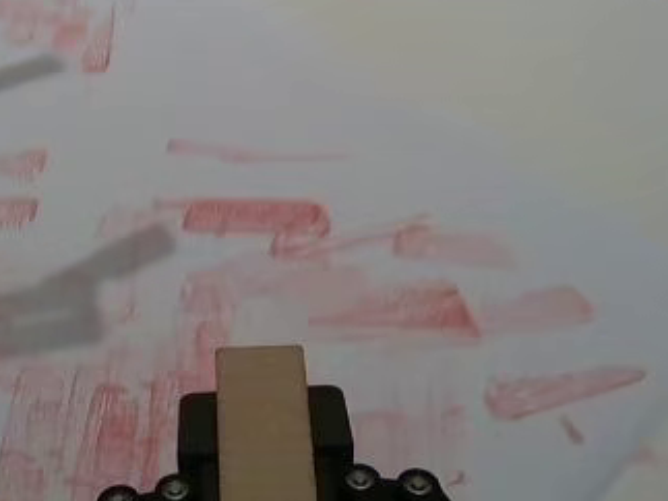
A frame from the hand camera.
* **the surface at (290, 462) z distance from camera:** 14.6 cm
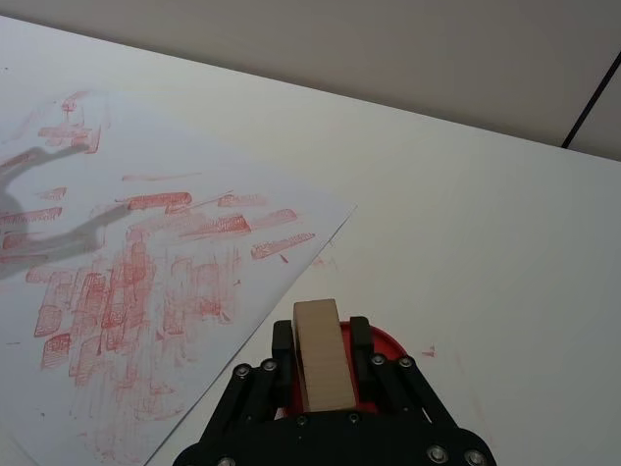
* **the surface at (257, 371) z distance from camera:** 14.3 cm
